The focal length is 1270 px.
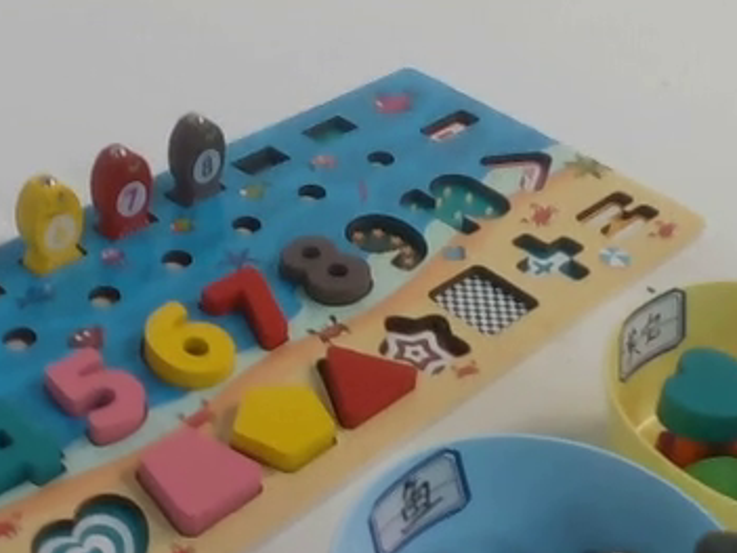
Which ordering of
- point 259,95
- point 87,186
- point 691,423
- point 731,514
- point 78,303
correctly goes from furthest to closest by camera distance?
point 259,95 > point 87,186 > point 78,303 > point 691,423 > point 731,514

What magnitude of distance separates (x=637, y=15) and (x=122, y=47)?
0.933 feet

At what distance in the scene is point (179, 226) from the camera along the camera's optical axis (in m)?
0.53

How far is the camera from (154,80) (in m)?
0.63

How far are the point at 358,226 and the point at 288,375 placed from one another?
0.10 metres

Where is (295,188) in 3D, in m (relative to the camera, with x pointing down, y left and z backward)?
(-0.039, 0.032, -0.560)

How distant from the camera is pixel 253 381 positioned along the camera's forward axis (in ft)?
1.50

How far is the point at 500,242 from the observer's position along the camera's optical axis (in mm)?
540

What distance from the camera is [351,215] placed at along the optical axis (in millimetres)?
546

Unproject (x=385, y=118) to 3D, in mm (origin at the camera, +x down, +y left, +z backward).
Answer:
(-75, -8, -615)

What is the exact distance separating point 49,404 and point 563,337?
195mm

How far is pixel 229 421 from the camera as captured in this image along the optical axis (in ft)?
1.44

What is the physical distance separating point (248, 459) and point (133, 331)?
0.257 feet

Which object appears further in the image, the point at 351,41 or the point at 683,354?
the point at 351,41

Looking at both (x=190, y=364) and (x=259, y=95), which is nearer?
(x=190, y=364)

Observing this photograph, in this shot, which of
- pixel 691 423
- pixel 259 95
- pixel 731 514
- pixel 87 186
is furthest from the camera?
pixel 259 95

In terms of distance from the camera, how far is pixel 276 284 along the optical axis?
0.50 meters

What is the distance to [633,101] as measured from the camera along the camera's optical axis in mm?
648

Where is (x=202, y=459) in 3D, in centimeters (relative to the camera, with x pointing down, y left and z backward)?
(6.0, 5.5, -41.8)

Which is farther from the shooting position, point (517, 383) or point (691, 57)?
point (691, 57)

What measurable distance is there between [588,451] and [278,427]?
0.352 ft

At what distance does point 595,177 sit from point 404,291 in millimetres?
128

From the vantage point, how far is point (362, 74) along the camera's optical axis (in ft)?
2.14
